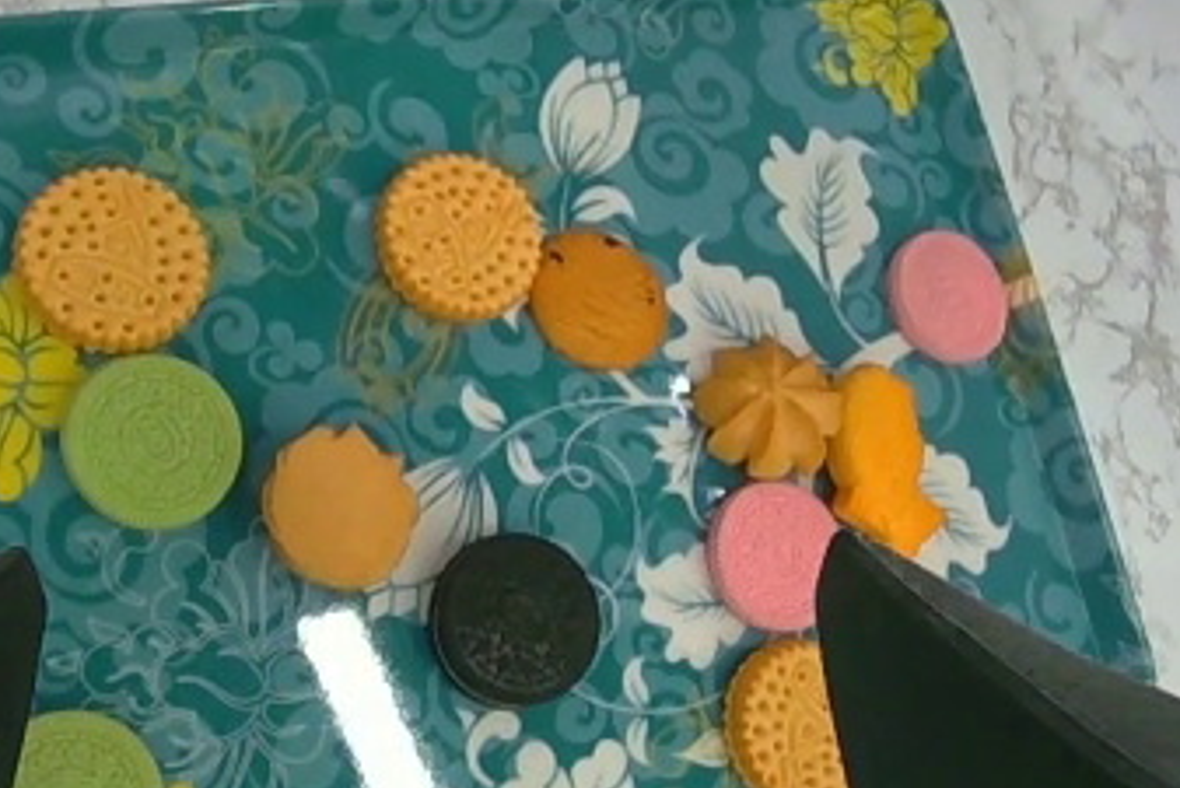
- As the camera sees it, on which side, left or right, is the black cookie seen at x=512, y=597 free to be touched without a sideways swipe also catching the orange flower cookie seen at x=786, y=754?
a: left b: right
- a
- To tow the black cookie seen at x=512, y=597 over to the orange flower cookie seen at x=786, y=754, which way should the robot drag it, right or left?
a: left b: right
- b
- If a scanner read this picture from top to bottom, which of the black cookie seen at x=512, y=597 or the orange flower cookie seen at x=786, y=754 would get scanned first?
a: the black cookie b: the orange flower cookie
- a
